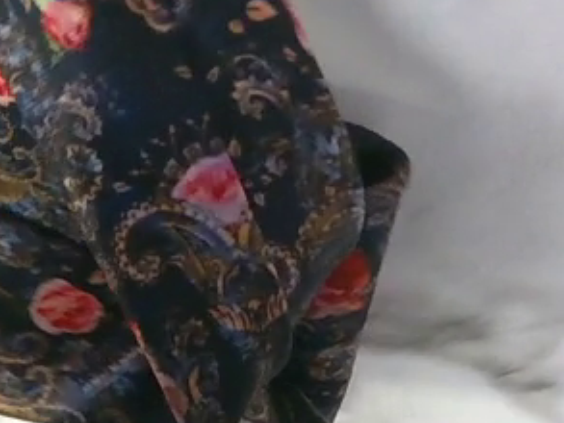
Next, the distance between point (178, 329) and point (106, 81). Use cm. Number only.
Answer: 3.5
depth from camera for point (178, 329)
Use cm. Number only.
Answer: 10.7
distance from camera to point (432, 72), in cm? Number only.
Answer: 11.3
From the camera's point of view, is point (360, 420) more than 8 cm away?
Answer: yes
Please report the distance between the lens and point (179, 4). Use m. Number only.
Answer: 0.100
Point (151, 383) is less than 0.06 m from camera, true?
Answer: no
